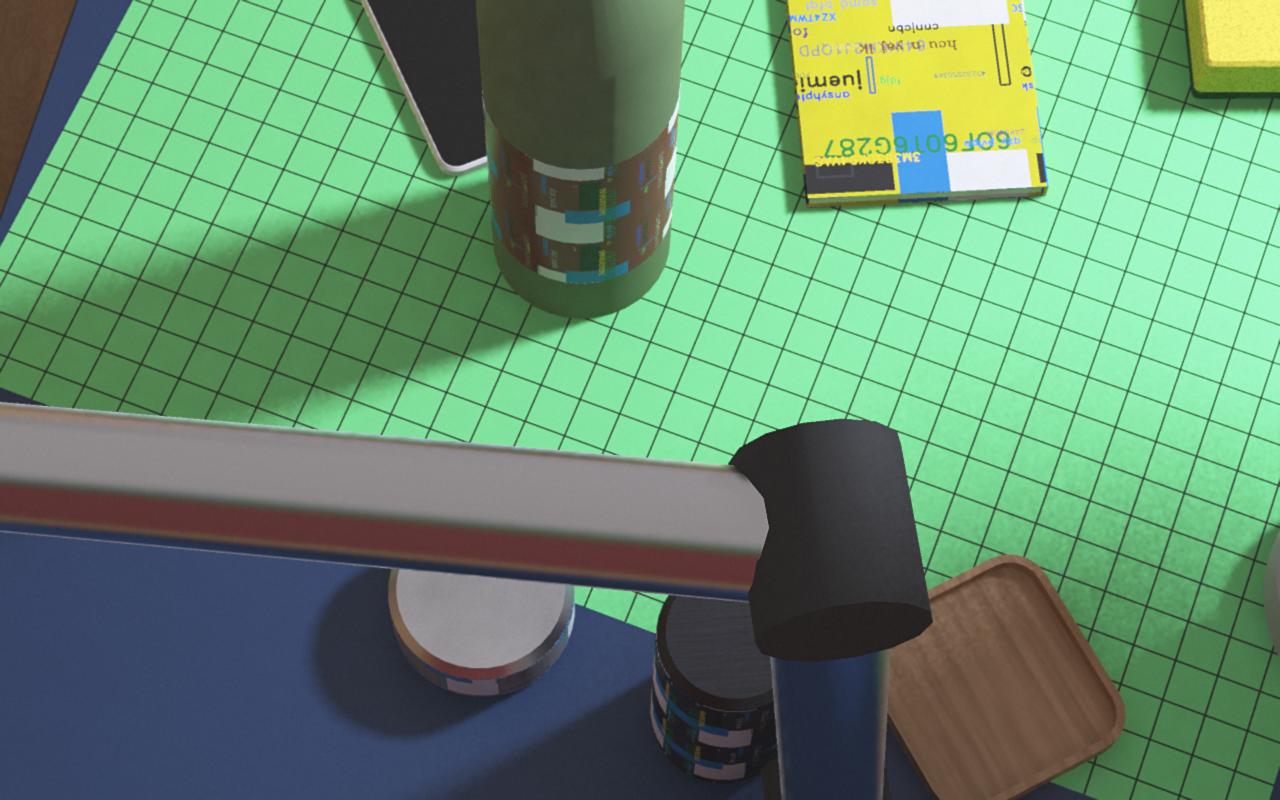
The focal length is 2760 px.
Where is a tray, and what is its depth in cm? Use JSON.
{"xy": [999, 687], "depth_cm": 127.2}
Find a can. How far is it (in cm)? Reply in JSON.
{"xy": [712, 690], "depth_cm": 114.5}
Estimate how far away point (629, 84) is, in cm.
114.5
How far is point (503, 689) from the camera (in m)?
1.26
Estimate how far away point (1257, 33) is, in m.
1.37
